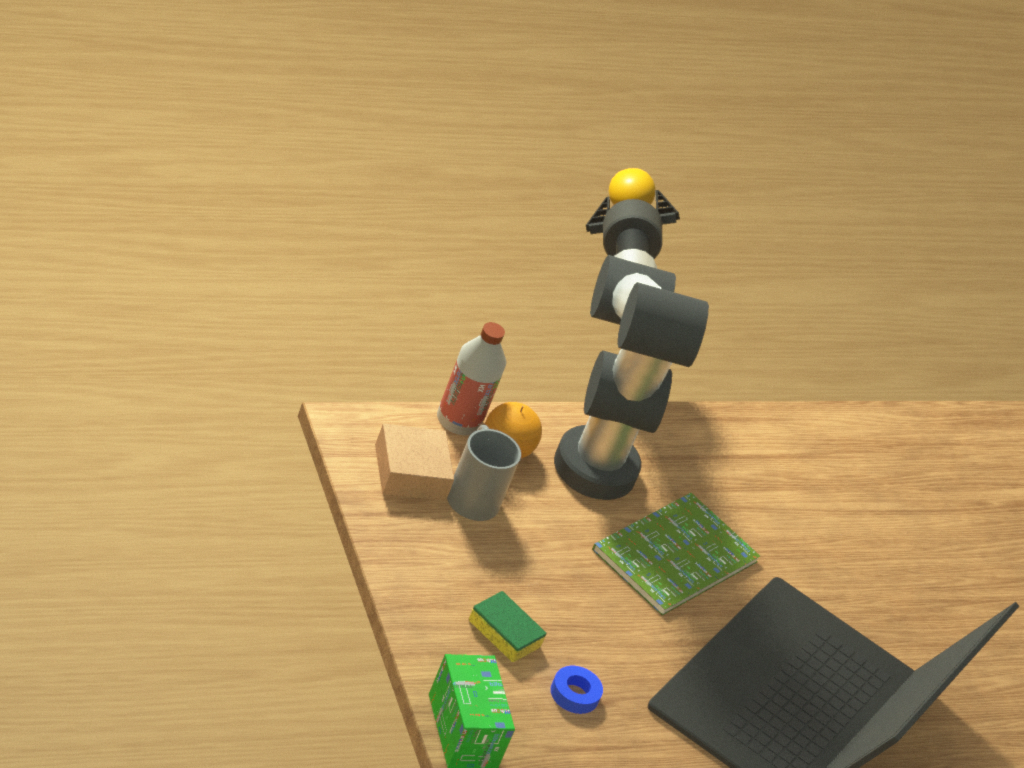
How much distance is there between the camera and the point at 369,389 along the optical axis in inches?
226.65

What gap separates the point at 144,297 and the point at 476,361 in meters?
1.152

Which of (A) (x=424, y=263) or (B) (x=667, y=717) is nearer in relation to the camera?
(B) (x=667, y=717)

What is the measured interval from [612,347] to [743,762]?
1591 millimetres

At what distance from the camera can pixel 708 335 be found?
6.106 meters

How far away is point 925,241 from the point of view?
255.19 inches

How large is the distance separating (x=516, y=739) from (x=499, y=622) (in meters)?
0.173

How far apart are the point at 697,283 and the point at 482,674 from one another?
1.907m

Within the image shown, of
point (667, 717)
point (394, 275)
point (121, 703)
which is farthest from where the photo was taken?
point (394, 275)

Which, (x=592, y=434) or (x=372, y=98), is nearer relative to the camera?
(x=592, y=434)

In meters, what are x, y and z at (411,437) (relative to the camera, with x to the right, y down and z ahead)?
(-0.133, 0.071, 4.734)

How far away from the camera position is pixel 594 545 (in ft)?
15.527

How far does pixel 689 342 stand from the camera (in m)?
4.593

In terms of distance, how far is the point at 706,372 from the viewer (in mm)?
6033

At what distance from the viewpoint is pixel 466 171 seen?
6241 millimetres

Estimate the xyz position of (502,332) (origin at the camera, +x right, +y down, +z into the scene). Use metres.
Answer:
(-0.013, -0.068, 4.746)

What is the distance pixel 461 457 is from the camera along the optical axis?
469.1 cm
